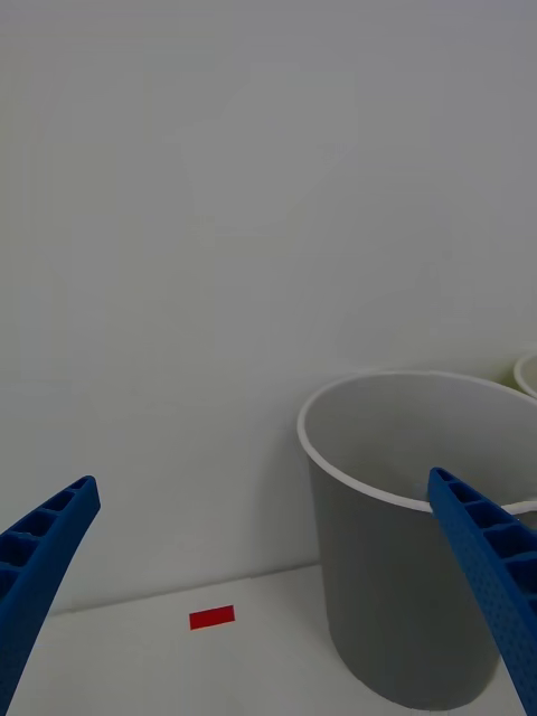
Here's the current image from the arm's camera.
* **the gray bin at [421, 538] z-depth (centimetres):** 27.8
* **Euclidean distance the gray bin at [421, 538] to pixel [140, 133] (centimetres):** 34.5
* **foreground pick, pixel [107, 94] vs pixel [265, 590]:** pixel [107, 94]
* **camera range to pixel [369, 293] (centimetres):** 40.8
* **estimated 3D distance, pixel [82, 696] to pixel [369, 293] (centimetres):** 44.7
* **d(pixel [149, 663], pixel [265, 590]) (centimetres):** 13.6
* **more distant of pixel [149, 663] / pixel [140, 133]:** pixel [149, 663]
